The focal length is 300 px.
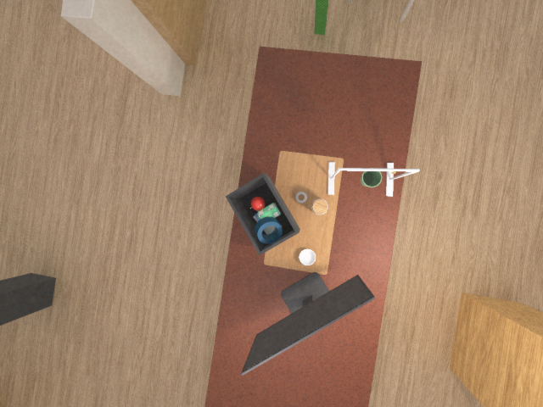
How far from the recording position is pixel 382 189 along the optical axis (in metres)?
1.477

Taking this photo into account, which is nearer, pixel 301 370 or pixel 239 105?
pixel 301 370

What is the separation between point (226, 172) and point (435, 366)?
6.424 feet

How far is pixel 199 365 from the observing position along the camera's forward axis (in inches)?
87.67

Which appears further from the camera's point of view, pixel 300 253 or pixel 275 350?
pixel 300 253

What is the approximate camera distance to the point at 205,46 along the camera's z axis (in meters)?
2.248

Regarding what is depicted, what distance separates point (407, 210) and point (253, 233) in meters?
1.222

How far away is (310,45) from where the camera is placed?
215.9 cm

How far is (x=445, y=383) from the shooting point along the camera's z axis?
203.1 centimetres

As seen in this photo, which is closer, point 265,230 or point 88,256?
point 265,230

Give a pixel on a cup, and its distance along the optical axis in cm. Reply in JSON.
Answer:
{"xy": [371, 178], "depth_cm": 122.1}

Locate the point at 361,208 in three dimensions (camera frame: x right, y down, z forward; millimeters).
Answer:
(442, 23, 1487)

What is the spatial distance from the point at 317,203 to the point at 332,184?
5.82 inches

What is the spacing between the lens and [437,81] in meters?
2.058

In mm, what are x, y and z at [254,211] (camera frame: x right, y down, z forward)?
(-88, 41, 1544)

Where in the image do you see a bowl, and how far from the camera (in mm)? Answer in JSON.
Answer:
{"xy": [307, 257], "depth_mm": 1510}

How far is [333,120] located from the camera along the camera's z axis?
1508mm

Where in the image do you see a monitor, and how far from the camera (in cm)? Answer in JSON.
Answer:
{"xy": [307, 315], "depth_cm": 122.7}

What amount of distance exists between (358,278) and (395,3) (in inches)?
76.41

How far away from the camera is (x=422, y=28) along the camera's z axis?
2.073 m
